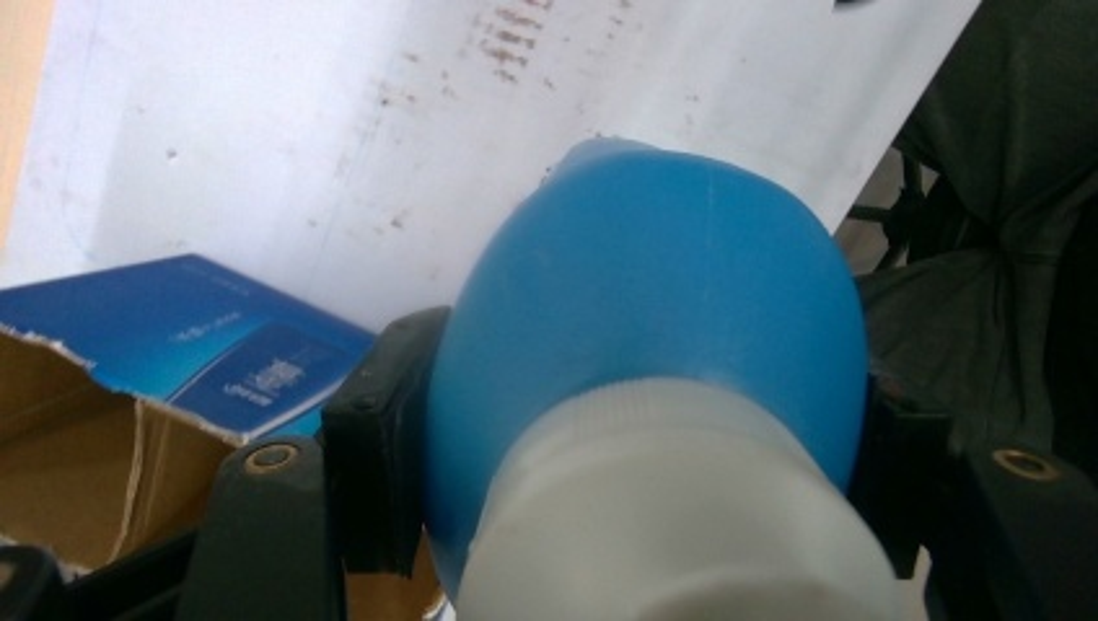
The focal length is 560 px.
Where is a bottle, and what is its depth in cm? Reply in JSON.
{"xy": [612, 337], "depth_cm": 7.3}
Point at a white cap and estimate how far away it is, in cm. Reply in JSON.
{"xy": [669, 513], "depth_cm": 5.0}
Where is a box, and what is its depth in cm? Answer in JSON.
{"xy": [169, 360], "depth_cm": 26.6}
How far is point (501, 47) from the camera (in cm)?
34.2
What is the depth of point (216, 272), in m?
0.372
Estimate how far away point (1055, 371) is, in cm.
45.9
